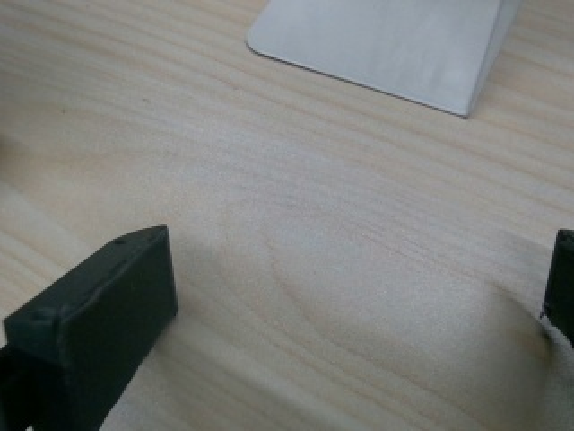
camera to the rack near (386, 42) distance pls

14.3 cm

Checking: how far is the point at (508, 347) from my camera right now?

9.1 cm

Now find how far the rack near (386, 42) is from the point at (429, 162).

5.5 cm

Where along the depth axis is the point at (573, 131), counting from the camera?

12.1 cm

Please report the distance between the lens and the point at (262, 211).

11.3 cm

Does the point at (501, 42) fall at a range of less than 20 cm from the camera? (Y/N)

Y

